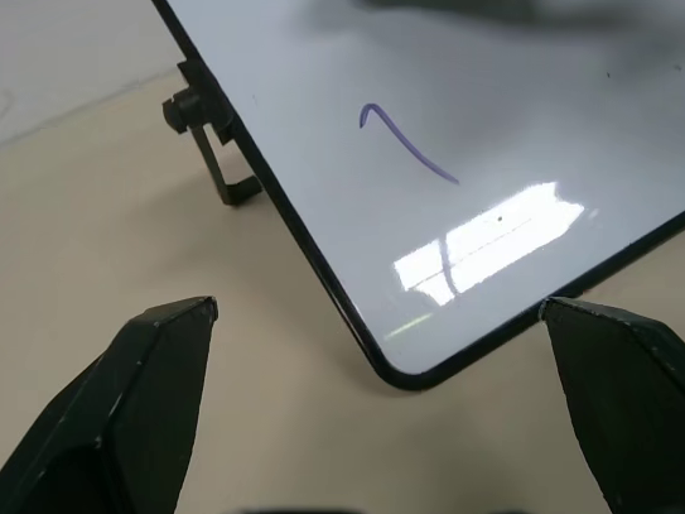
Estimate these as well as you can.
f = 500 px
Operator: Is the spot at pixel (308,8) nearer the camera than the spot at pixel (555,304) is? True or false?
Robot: False
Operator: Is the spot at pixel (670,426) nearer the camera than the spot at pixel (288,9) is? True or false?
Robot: True
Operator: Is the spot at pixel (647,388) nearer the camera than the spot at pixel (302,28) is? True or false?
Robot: True
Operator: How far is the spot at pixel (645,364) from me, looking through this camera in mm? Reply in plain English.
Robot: 72 millimeters from the camera.
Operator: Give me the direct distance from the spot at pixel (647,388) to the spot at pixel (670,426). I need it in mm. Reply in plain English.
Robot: The distance is about 6 millimeters.
